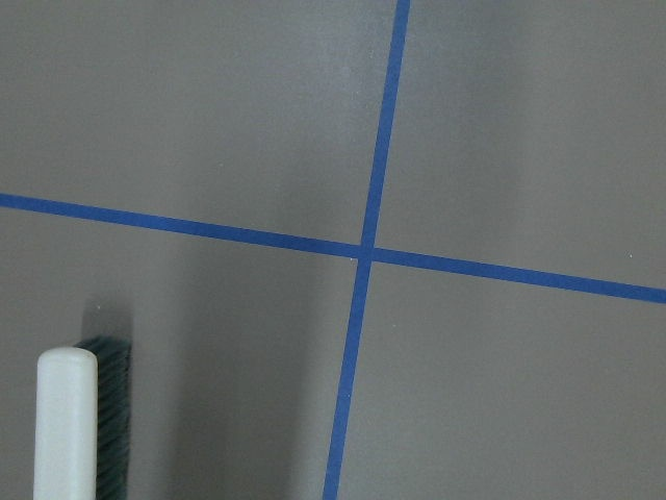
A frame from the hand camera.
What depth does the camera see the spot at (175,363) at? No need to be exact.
I'd estimate 0.35 metres.
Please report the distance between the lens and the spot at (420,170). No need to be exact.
It's 0.35 metres away.
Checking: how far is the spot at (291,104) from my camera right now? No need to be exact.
0.35 metres or so.
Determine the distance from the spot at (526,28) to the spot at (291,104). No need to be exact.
They're about 0.18 metres apart.
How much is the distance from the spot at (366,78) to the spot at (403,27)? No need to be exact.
Close to 0.05 metres.
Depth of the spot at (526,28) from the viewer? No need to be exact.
Somewhere near 0.35 metres.
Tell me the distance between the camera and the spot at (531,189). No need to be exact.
It's about 0.34 metres away.
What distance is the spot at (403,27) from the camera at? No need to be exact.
That's 0.35 metres.
